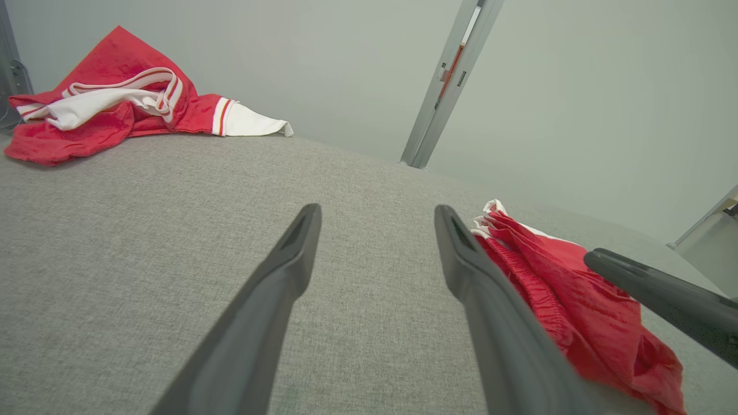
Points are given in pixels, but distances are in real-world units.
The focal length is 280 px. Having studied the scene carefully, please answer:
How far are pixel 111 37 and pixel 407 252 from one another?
0.439 meters

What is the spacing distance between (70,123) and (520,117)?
2.663ft

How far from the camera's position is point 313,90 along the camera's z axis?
66.3cm

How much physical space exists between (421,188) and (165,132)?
12.81 inches

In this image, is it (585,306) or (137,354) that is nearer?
(137,354)

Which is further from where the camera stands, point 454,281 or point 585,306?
point 585,306

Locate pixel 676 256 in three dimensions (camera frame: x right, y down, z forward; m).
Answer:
(0.590, 0.117, 0.510)

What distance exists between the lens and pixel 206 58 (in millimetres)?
623

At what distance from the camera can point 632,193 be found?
81.6cm

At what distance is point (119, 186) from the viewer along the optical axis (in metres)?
0.238

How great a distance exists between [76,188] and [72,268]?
0.093 meters

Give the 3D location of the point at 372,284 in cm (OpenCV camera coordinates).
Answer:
(0.2, 7.2, 22.9)

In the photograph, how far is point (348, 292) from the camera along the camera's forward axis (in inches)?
8.53

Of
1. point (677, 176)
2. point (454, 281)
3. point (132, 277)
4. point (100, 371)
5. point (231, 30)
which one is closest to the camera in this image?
point (454, 281)

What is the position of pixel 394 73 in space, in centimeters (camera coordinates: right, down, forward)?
(5.6, -28.3, 64.3)

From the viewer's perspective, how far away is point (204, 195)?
25.7cm

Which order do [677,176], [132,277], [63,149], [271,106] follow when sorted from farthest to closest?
[677,176]
[271,106]
[63,149]
[132,277]

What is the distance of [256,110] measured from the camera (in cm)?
68.9

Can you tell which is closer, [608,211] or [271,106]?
[271,106]

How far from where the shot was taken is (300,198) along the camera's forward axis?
0.290 metres

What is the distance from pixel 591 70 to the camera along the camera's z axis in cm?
63.6

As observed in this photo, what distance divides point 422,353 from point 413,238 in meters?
0.116

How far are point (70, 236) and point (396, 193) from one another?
0.300 metres
